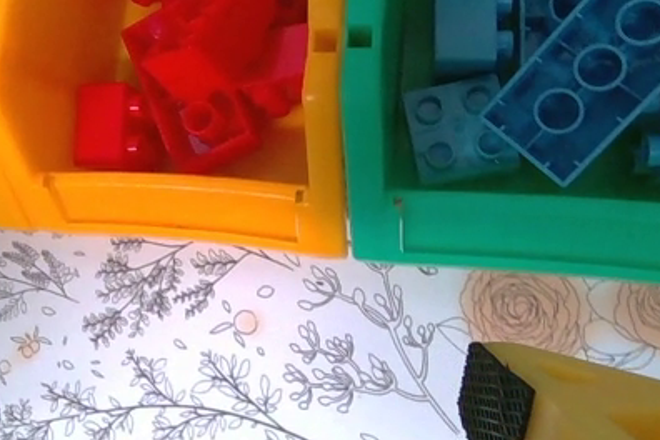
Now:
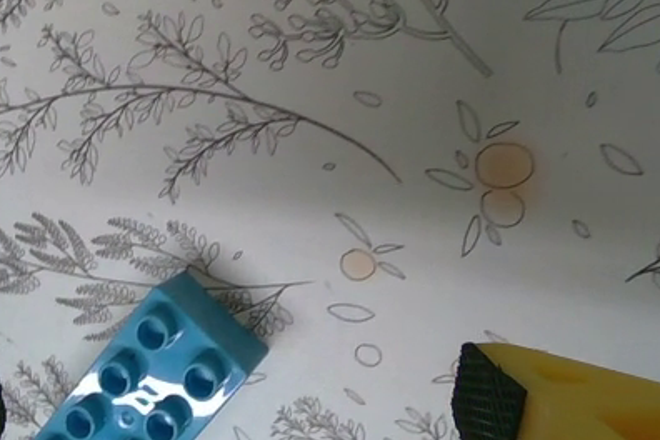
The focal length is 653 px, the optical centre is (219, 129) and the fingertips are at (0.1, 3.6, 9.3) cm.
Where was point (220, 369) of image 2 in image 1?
out of view
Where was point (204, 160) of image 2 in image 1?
out of view
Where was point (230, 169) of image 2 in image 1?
out of view
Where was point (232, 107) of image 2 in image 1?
[269, 433]
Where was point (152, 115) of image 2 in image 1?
[208, 432]
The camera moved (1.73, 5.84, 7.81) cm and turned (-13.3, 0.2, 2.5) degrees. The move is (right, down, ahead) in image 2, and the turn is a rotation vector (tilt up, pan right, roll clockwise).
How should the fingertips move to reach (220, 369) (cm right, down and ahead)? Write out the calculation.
Same point in image 1: out of view, so can't triangulate
Depth by eye ≈ 15.6 cm
Right of the camera = (x - centre x) × depth / focal length = (220 - 219) × 15.6 / 653 = 0.0 cm
Down from the camera = (y - centre y) × depth / focal length = (369 - 129) × 15.6 / 653 = 5.7 cm
From the fingertips = (right, down, depth) - fingertips = (0.0, 5.7, 15.6) - (0.1, 3.6, 9.3) = (-0.1, 2.1, 6.3) cm
Between the fingers? no
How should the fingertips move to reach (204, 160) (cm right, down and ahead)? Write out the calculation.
Same point in image 1: out of view, so can't triangulate
Depth by eye ≈ 17.8 cm
Right of the camera = (x - centre x) × depth / focal length = (204 - 219) × 17.8 / 653 = -0.4 cm
Down from the camera = (y - centre y) × depth / focal length = (160 - 129) × 17.8 / 653 = 0.8 cm
From the fingertips = (right, down, depth) - fingertips = (-0.4, 0.8, 17.8) - (0.1, 3.6, 9.3) = (-0.5, -2.8, 8.5) cm
Between the fingers? no
